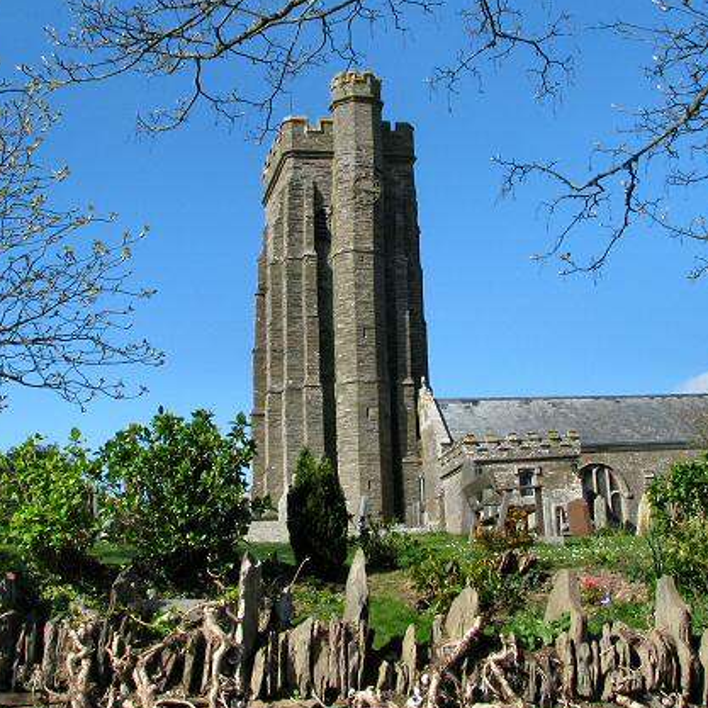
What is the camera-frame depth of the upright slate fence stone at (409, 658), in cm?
599.2
